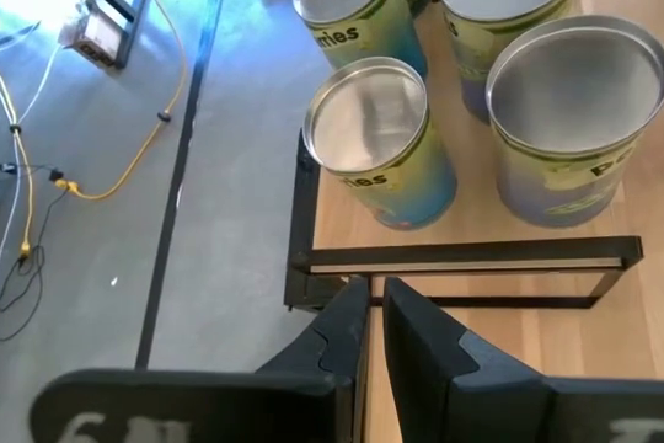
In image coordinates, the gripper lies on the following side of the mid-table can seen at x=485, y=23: left.
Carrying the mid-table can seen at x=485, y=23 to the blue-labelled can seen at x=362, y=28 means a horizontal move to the left in the frame.
